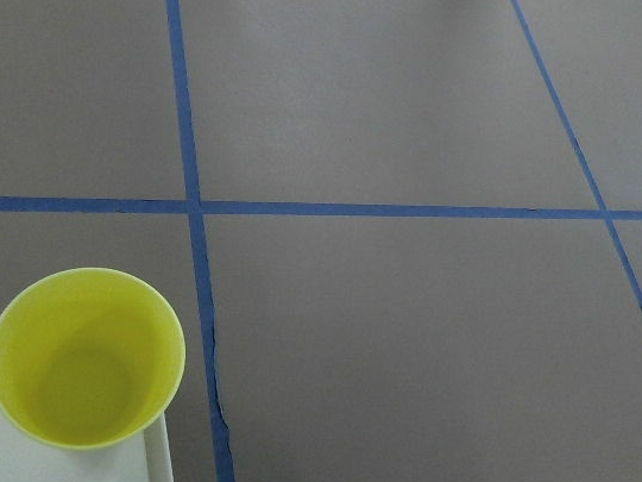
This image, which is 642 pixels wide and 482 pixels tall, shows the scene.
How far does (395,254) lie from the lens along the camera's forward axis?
1.379 ft

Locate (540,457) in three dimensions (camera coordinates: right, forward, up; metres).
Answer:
(0.156, 0.392, -0.154)

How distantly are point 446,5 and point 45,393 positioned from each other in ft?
1.717

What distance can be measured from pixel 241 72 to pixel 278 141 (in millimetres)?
66

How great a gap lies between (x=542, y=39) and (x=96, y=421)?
1.968ft

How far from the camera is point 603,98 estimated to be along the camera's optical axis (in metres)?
0.631

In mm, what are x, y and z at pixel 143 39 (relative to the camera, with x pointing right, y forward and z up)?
(-133, 415, 150)

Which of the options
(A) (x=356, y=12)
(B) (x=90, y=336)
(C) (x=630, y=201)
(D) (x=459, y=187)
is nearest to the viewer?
(B) (x=90, y=336)

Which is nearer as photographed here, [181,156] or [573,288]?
[181,156]

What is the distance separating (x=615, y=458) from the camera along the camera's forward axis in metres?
0.418

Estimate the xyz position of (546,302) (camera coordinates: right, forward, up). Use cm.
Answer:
(18.7, 45.9, -5.1)

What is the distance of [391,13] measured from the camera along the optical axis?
0.546 m

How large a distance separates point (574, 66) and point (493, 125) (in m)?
0.185

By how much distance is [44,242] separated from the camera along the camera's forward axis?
32.3 centimetres

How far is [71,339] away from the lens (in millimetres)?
289

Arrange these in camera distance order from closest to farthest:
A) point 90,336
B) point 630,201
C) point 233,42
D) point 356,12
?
point 90,336
point 233,42
point 356,12
point 630,201

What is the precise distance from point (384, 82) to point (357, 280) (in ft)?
0.656

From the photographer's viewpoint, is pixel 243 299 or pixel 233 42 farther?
pixel 233 42

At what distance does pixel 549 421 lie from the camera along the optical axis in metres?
0.409

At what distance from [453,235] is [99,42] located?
1.002 feet

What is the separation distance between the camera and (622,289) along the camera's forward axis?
0.504m

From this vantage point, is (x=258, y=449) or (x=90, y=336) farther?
(x=258, y=449)

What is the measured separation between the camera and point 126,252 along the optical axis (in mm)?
340
